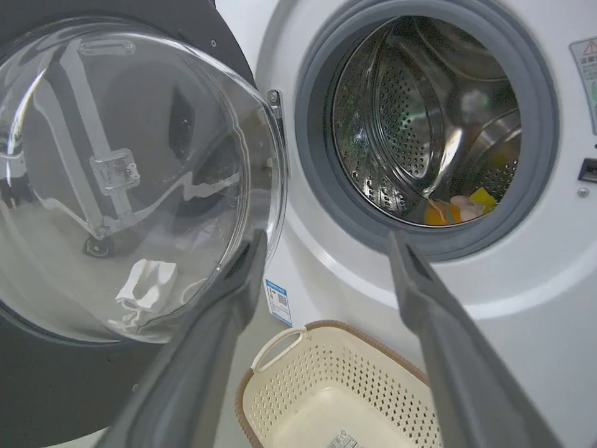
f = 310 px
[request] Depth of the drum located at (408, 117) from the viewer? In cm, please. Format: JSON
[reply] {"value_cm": 71.1}
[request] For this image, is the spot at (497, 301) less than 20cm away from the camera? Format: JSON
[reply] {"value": false}
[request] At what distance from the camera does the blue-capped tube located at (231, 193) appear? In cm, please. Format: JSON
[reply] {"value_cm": null}
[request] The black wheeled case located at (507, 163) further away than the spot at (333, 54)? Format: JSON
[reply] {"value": null}
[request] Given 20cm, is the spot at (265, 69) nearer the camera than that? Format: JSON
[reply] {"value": false}
